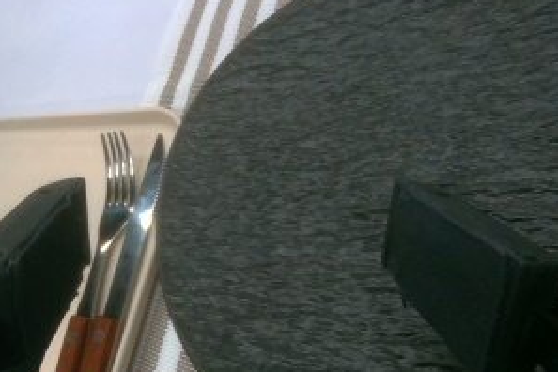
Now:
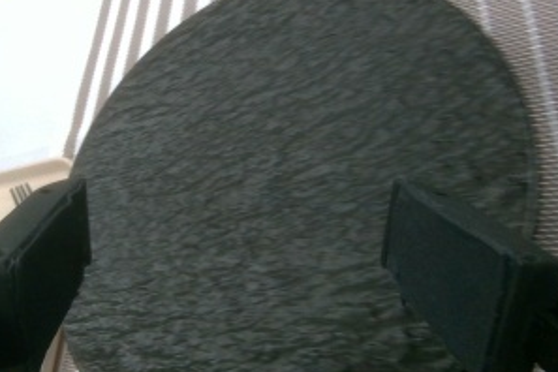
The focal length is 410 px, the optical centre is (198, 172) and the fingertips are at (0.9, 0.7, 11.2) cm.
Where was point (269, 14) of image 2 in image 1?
out of view
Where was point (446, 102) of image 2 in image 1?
out of view
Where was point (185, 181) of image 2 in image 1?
[323, 158]
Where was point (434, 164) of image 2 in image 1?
out of view
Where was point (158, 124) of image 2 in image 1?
[292, 89]
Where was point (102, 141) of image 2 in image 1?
[220, 98]
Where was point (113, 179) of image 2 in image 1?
[230, 142]
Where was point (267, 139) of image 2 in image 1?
[441, 127]
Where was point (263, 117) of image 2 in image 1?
[437, 100]
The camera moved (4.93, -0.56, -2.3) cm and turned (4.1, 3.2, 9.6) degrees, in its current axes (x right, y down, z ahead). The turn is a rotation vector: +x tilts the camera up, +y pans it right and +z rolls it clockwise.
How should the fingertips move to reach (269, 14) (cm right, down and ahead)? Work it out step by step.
In image 1: out of view, so can't triangulate
Estimated depth ~ 20.1 cm
Right of the camera = (x - centre x) * depth / focal length = (269 - 198) * 20.1 / 410 = 3.5 cm
Down from the camera = (y - centre y) * depth / focal length = (14 - 172) * 20.1 / 410 = -7.7 cm
Offset = (right, down, depth) - fingertips = (3.5, -7.7, 20.1) - (0.9, 0.7, 11.2) = (2.6, -8.4, 8.9) cm
If I closed now, would that point be between the fingertips? no
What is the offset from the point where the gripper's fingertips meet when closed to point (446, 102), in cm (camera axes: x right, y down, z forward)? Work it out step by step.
In image 1: out of view, so can't triangulate
Estimated depth ~ 13.6 cm
Right of the camera = (x - centre x) * depth / focal length = (446 - 198) * 13.6 / 410 = 8.2 cm
Down from the camera = (y - centre y) * depth / focal length = (102 - 172) * 13.6 / 410 = -2.3 cm
Offset = (right, down, depth) - fingertips = (8.2, -2.3, 13.6) - (0.9, 0.7, 11.2) = (7.3, -3.0, 2.4) cm
If I closed now, would that point be between the fingertips? no
